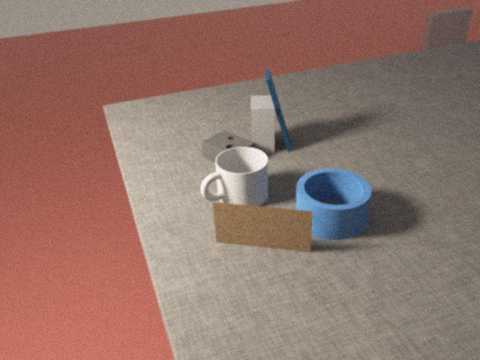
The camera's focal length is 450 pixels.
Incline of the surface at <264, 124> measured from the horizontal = 90 degrees
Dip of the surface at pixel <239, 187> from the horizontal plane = 90 degrees
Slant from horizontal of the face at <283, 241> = 90 degrees
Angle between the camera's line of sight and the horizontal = 33 degrees
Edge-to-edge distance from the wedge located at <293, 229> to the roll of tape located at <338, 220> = 2.0 cm
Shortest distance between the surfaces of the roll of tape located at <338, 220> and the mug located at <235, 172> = 4.9 cm
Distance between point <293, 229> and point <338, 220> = 5.9 cm
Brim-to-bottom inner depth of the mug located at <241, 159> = 5.1 cm
